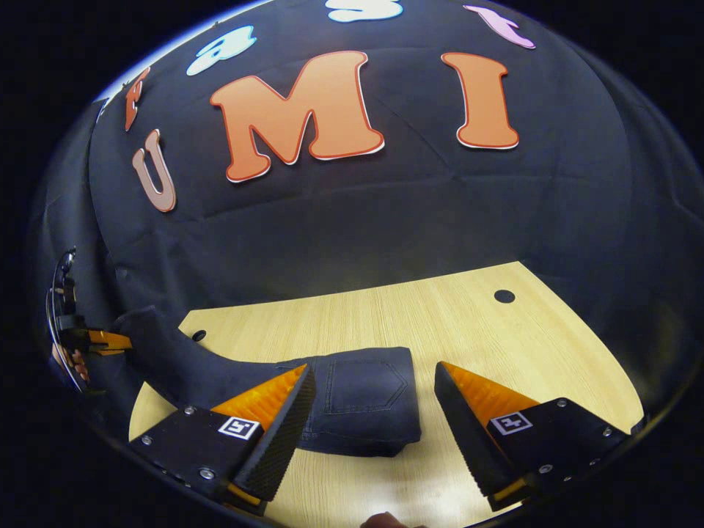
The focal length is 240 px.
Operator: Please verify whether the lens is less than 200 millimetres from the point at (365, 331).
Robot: no
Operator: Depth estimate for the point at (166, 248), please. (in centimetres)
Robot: about 60.6 centimetres
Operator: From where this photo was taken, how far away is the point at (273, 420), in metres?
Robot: about 0.080 metres
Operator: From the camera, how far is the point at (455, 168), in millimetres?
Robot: about 431 millimetres
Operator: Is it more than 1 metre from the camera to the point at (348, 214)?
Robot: no
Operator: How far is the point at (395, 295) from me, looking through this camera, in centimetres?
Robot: about 56.9 centimetres
